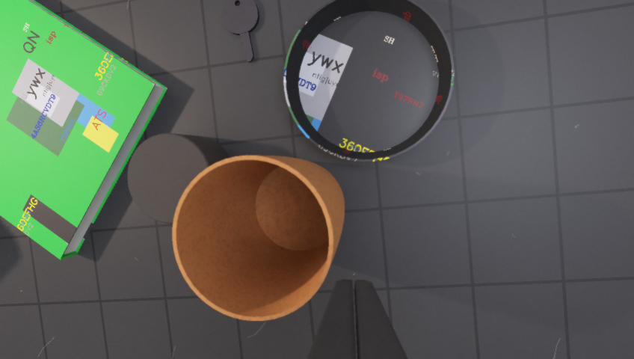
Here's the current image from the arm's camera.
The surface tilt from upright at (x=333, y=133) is 90°.
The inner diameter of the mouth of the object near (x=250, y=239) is 69 mm.
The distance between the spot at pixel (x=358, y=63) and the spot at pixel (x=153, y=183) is 154 mm.
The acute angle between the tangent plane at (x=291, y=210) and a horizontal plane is 0°.
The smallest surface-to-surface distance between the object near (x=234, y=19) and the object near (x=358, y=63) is 32 mm.
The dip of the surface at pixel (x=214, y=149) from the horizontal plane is 90°.
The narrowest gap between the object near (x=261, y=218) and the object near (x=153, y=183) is 15 mm.
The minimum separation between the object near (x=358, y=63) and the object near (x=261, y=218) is 10 mm.
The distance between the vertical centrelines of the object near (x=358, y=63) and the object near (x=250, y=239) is 97 mm.
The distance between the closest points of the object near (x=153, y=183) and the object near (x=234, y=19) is 61 mm.
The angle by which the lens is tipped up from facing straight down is 10°.
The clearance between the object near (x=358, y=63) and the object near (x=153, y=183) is 57 mm.
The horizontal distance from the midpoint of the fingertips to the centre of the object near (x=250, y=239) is 47 mm.
